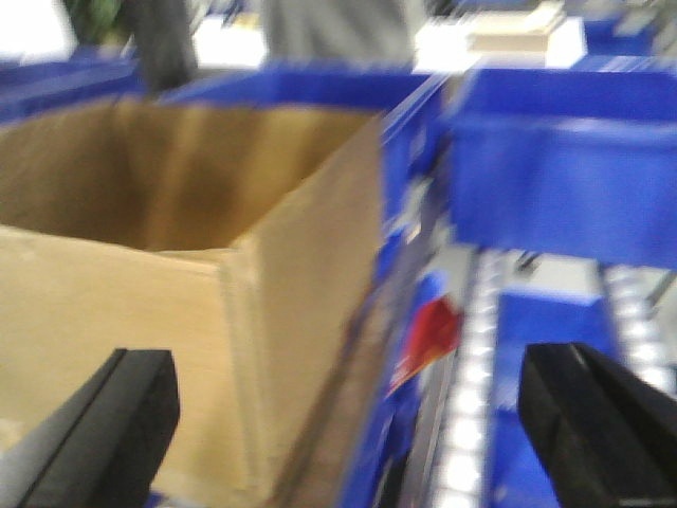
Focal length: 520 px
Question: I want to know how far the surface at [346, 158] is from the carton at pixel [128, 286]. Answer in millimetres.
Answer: 207

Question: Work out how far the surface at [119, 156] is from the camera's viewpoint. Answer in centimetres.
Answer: 59.1

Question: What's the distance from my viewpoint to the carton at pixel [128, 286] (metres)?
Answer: 0.261

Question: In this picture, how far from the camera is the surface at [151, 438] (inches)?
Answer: 4.0

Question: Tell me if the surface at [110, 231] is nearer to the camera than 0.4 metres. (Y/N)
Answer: N

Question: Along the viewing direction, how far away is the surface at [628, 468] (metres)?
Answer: 0.080

